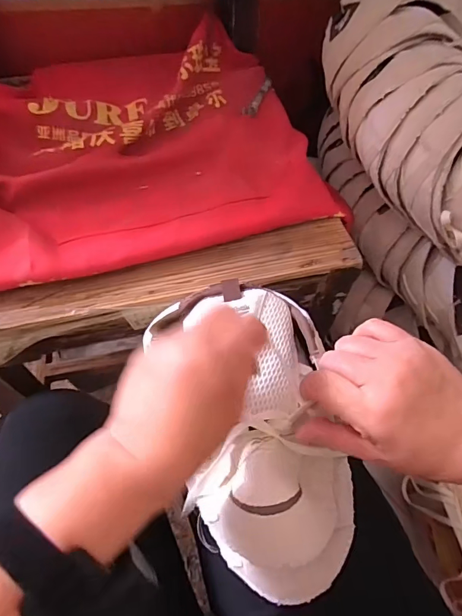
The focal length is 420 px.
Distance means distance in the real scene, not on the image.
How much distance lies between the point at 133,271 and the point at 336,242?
0.678 feet

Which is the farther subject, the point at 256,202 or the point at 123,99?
the point at 123,99

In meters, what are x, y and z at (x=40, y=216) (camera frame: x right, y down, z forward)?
(-0.186, -0.089, 0.410)

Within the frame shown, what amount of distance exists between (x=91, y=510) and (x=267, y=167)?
366mm

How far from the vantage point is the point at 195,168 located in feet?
1.51

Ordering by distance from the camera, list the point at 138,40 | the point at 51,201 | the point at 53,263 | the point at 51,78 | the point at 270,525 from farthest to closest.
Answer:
the point at 138,40, the point at 51,78, the point at 51,201, the point at 53,263, the point at 270,525

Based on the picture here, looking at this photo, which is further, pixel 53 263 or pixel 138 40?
pixel 138 40

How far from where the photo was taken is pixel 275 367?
1.085 feet

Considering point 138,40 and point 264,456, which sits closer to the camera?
point 264,456

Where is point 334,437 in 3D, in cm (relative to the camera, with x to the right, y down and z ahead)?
(7.4, 9.3, 30.3)

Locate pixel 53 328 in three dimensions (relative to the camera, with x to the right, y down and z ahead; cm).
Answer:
(-16.4, 1.9, 38.8)

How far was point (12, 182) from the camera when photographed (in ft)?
1.39

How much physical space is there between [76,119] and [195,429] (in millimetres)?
414

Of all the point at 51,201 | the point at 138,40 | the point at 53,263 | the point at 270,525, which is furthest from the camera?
the point at 138,40

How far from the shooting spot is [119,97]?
0.53m

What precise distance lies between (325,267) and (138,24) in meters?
0.44

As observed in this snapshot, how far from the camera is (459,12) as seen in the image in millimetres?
514

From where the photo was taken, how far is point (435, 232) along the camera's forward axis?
0.47 m

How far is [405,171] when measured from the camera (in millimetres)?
463

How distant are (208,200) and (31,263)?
0.18 meters

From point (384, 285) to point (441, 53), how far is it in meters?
0.30

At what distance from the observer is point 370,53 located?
1.560 feet

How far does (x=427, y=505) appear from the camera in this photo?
2.051 ft
